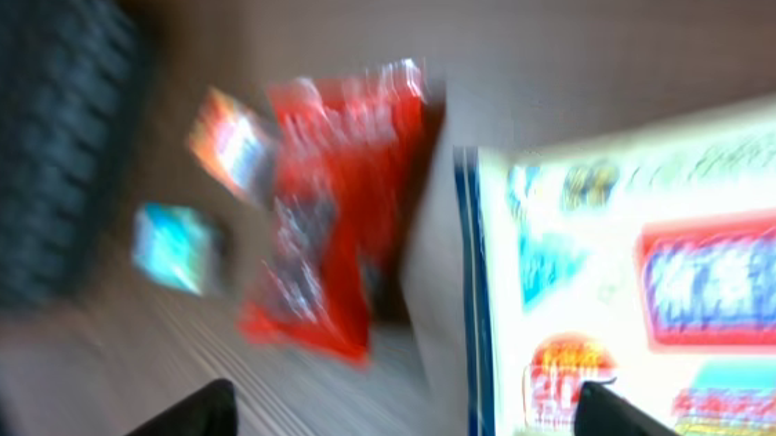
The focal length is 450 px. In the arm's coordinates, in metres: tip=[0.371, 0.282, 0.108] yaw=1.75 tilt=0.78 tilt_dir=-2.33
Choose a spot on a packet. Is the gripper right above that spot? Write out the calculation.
Packet: at (350, 119)
Going straight down, the gripper lands at: (533, 361)
Offset right in the image ≈ -0.106 m
Offset up in the image ≈ 0.133 m
Image right, in the arm's axes = (cos(yaw), sin(yaw)) = (cos(1.75), sin(1.75)) = (-0.178, 0.984)
Image up, in the arm's axes = (-sin(yaw), cos(yaw)) = (-0.984, -0.178)
Move = offset right * image right + offset up * image up = -0.106 * (-0.178, 0.984) + 0.133 * (-0.984, -0.178) = (-0.112, -0.128) m
New position = tip + move = (0.371, 0.282) + (-0.112, -0.128) = (0.259, 0.154) m
Length of the move = sqrt((-0.112)^2 + (-0.128)^2) = 0.170 m
Lined up (within 0.02 m)? 0.170 >= 0.02, so no
